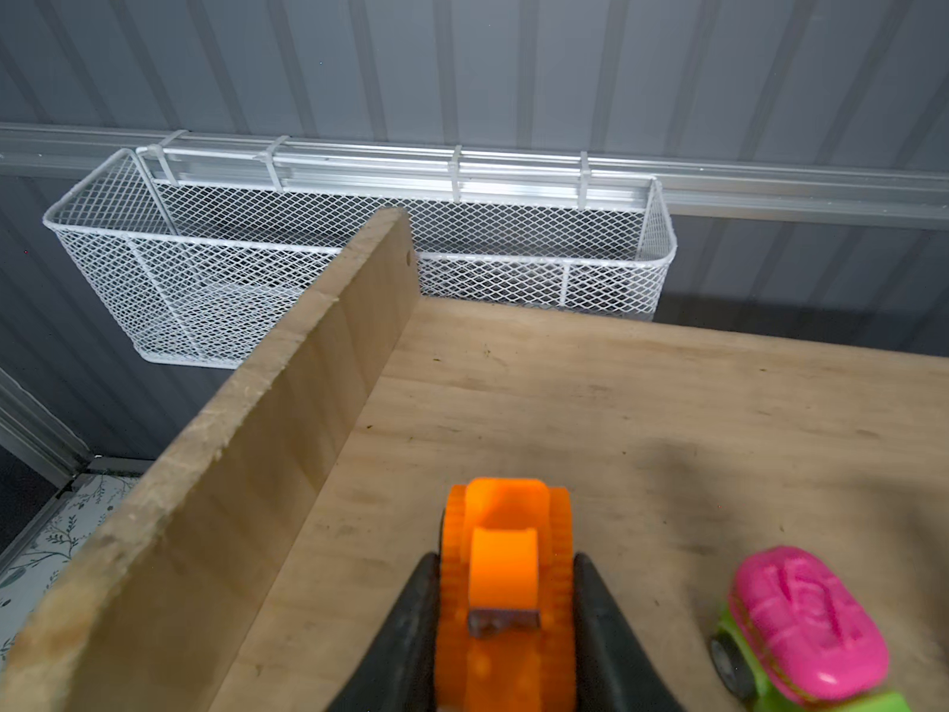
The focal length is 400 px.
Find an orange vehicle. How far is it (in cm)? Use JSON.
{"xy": [506, 653], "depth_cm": 7.2}
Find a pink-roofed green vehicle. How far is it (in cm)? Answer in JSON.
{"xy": [805, 616], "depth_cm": 9.2}
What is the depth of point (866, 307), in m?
0.38
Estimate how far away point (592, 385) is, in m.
0.19
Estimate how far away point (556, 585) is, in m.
0.08
